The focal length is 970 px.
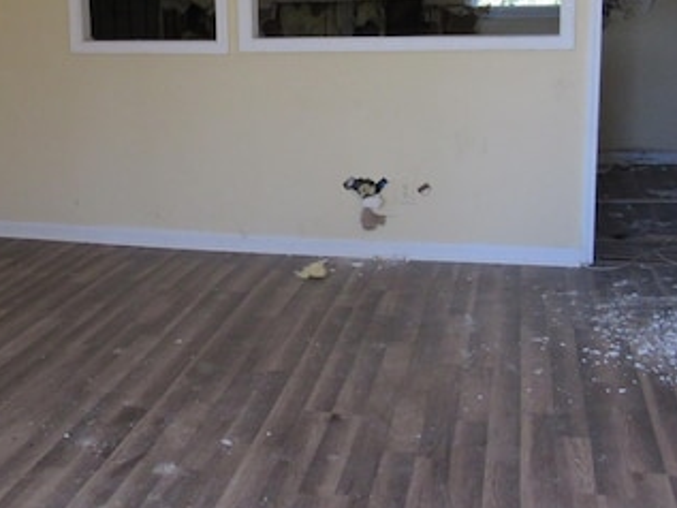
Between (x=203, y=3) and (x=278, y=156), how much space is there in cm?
267

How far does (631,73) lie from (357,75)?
2994mm

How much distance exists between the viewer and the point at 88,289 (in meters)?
4.67

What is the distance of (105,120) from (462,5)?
9.77 feet

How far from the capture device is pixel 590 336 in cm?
410

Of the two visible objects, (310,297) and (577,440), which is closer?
(577,440)

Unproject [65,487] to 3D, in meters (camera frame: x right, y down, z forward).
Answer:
(-0.80, 0.68, 2.86)

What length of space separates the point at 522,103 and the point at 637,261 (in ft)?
3.19

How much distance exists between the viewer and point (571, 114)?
4.88 meters

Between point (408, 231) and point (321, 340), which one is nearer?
point (321, 340)

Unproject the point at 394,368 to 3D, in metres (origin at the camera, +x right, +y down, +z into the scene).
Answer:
(0.20, 0.42, 3.77)

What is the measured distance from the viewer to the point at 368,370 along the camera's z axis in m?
3.74

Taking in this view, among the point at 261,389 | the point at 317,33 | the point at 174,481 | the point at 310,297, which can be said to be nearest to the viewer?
the point at 174,481

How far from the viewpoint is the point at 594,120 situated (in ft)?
16.0

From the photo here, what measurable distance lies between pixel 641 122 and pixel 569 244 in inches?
103

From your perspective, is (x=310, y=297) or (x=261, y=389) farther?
(x=310, y=297)

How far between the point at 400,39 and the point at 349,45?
26 centimetres

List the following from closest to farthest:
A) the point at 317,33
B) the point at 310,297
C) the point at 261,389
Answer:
the point at 261,389 < the point at 310,297 < the point at 317,33

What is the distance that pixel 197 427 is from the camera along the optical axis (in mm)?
3245

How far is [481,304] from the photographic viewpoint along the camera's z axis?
4.50 metres

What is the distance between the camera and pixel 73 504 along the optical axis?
277 centimetres

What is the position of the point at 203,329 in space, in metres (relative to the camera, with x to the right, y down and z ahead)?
(-0.57, 0.32, 4.15)

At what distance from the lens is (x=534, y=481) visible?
2954 millimetres
